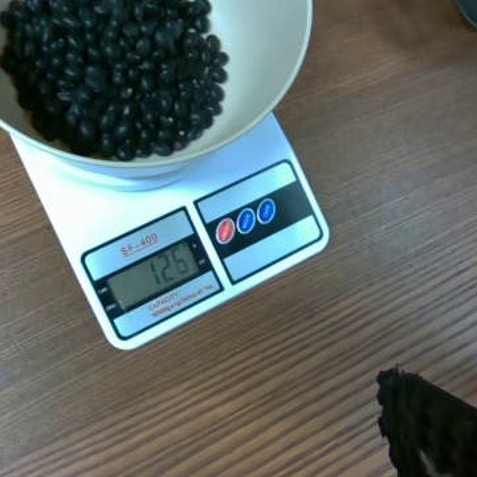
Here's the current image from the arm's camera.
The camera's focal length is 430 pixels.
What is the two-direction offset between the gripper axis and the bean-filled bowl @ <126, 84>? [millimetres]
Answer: 35 millimetres left; 45 millimetres up
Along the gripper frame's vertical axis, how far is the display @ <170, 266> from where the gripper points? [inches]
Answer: 2.2 inches down
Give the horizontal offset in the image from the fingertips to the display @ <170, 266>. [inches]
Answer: 0.5 inches left
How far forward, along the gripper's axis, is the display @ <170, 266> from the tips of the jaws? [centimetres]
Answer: roughly 15.2 centimetres
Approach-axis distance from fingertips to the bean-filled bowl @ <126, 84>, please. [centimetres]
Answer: roughly 17.8 centimetres
